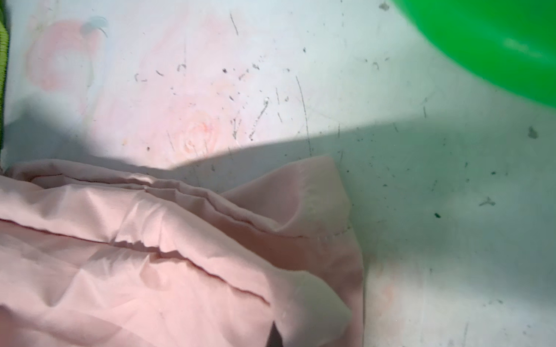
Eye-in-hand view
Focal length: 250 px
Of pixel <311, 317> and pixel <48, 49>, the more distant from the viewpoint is pixel <48, 49>.
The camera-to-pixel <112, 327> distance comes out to 7 in.
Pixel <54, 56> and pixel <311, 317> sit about 15 in from each other.
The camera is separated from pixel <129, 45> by 9 in.
